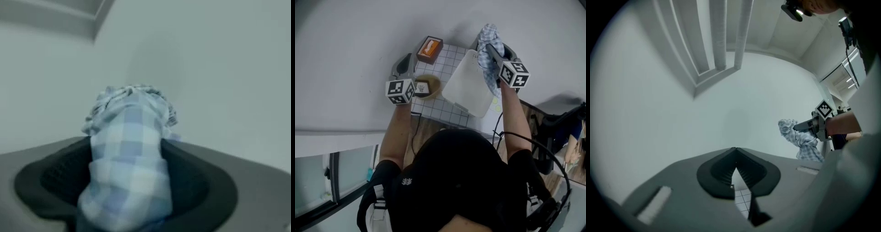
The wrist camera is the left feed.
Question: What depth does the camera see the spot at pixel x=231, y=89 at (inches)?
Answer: The depth is 12.9 in.

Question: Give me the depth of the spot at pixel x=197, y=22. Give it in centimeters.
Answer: The spot at pixel x=197, y=22 sits about 33.7 cm away.

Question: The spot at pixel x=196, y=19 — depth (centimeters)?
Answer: Somewhere near 33.6 cm.

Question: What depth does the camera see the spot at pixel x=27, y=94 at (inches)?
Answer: Maybe 20.3 in.

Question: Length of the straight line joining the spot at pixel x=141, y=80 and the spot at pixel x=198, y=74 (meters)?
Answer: Looks like 0.221 m.

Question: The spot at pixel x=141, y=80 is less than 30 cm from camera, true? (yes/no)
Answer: No.

